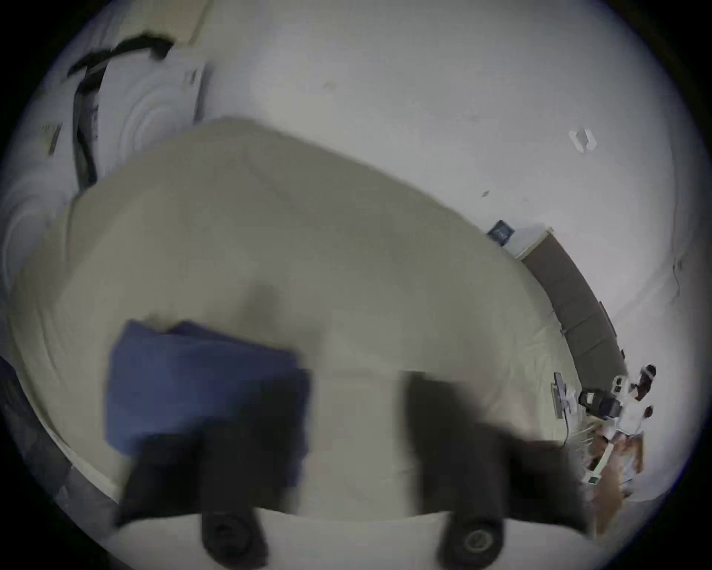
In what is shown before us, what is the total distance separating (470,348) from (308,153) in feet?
2.616

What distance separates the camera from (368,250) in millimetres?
436

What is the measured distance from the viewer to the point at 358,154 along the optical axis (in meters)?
0.885

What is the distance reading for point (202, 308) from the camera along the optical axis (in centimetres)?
22.2

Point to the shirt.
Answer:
(193, 377)

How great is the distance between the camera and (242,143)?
0.524m

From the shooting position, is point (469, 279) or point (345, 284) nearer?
point (345, 284)

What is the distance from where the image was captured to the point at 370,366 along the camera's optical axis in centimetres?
28.1

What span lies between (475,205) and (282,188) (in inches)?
42.68

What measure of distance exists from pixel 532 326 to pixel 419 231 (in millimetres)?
603

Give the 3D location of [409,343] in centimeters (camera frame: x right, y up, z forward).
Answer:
(8.8, -9.6, 33.6)

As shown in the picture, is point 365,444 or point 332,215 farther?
point 332,215

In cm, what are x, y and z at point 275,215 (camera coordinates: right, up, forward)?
(-15.9, 13.7, 37.8)

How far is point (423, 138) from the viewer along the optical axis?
2.640 ft

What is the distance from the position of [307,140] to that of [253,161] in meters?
0.499

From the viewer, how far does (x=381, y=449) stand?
0.698ft

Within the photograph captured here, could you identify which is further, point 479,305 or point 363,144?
point 363,144

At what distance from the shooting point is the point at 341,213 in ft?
1.572
